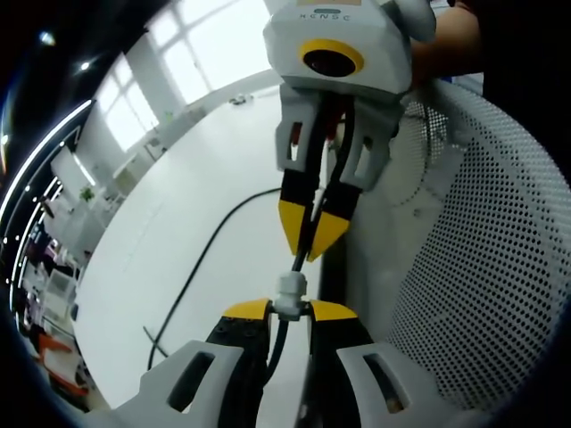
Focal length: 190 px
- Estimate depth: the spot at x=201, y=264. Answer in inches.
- approx. 13.0 in
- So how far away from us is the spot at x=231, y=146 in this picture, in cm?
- approx. 68.0 cm
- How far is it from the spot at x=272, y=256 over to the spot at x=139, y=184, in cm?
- approx. 113.9 cm
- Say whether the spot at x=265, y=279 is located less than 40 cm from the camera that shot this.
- yes
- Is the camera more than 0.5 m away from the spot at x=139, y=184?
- yes
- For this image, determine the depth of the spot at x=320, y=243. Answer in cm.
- approx. 13.5 cm
